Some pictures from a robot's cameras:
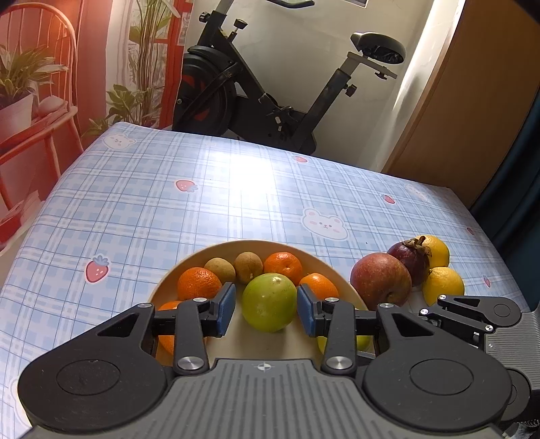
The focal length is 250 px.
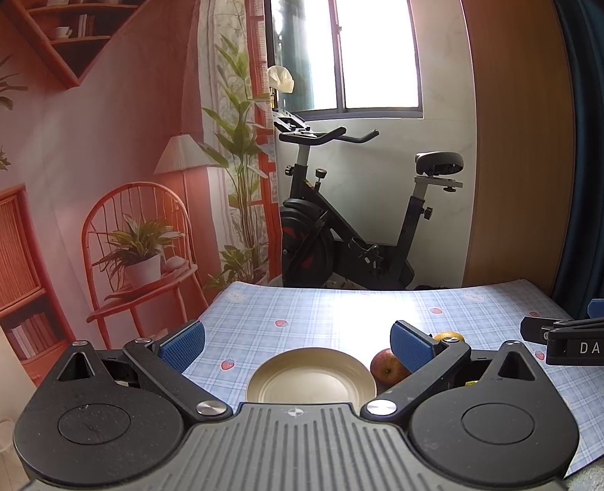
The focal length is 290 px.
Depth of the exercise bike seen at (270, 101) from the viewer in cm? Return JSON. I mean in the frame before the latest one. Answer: {"value_cm": 76.1}
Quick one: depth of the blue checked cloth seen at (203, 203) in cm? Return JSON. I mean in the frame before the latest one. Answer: {"value_cm": 29.7}
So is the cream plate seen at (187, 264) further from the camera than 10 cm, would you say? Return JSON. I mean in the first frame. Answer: {"value": true}
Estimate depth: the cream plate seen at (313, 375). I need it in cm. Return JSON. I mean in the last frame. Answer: {"value_cm": 44.8}
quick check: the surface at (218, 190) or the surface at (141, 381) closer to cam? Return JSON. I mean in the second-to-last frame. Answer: {"value": "surface at (141, 381)"}
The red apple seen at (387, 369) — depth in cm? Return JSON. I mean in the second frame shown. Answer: {"value_cm": 39.7}
